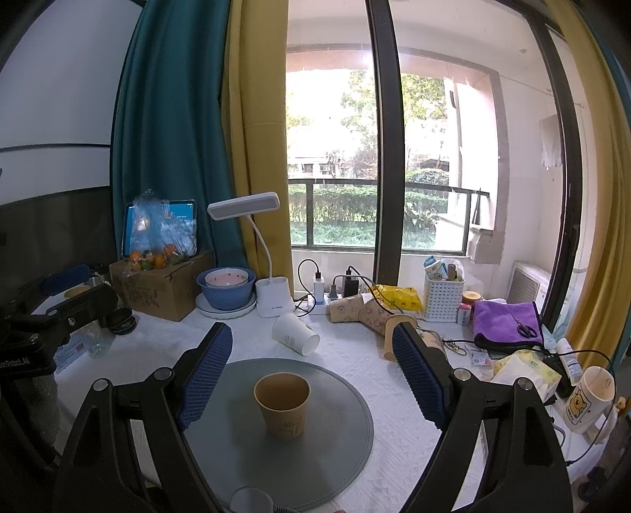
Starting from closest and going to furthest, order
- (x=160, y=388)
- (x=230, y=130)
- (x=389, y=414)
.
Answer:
(x=160, y=388) < (x=389, y=414) < (x=230, y=130)

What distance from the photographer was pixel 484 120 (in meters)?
1.618

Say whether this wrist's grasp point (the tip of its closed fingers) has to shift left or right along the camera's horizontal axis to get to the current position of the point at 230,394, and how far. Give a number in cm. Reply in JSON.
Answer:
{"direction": "left", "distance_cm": 13.9}

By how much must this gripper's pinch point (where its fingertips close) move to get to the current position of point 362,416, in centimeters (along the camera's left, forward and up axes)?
(-7.7, 18.2, -20.8)

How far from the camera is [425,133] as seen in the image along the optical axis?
1.916 meters

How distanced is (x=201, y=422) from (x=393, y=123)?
80.8 cm

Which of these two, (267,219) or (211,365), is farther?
(267,219)

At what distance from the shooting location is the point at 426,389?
7.7 centimetres

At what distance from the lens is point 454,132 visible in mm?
1836

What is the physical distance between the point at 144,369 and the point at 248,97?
0.659 metres

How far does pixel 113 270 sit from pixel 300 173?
1802 millimetres

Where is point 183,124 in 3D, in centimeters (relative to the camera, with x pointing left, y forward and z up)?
(38.9, 58.2, 40.5)

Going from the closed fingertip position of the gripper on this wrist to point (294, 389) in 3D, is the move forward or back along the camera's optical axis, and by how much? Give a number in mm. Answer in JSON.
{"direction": "forward", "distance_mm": 172}

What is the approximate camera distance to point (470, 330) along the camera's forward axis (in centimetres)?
49.7

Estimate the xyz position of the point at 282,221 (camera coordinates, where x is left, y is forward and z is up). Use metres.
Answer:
(0.075, 0.630, 0.094)

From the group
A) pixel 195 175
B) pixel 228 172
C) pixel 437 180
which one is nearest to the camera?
pixel 228 172

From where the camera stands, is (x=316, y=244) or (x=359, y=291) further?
(x=316, y=244)

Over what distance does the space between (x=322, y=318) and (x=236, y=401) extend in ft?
1.093

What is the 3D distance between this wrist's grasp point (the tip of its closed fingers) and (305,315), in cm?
52.0

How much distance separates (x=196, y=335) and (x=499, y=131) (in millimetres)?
2568

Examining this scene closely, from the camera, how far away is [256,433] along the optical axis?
0.911ft

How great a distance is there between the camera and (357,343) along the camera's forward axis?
0.510 meters

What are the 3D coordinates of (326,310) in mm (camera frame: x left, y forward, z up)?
(-40, 636, -139)

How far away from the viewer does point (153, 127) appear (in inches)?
23.01

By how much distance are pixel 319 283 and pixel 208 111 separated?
0.548 metres

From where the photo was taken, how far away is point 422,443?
0.797 ft

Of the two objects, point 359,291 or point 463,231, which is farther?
point 463,231
